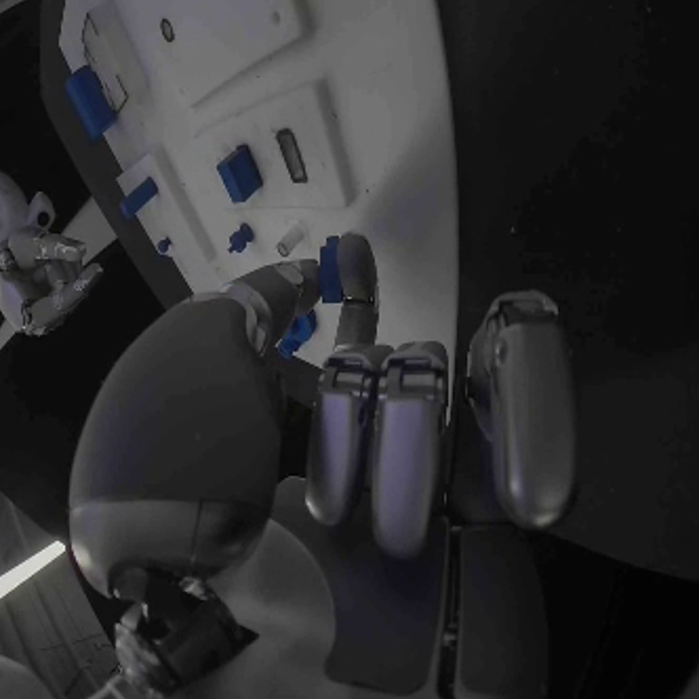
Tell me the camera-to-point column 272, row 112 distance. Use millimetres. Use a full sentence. The depth of point column 272, row 112 is 118 millimeters.
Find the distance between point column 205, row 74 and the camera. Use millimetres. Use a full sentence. Point column 205, row 74 sits 116 millimeters from the camera.
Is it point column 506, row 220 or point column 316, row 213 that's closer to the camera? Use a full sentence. Of point column 506, row 220 and point column 316, row 213, the one in front from the camera's view is point column 506, row 220.
